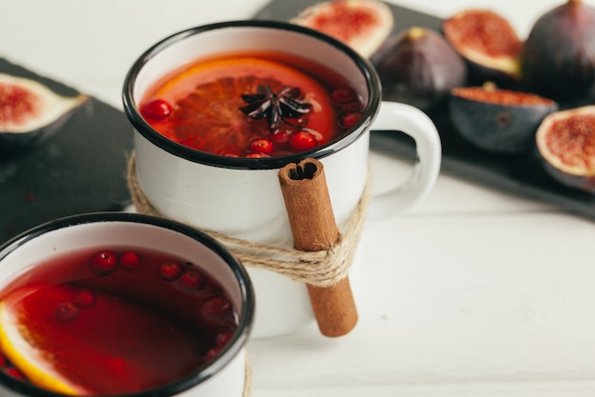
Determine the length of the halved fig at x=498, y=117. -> Best guess, 4.5 cm.
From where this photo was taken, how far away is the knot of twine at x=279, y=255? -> 43.5 cm.
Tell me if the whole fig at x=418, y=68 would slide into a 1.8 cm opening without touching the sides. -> no
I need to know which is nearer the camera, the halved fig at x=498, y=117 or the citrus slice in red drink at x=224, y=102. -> Closer: the citrus slice in red drink
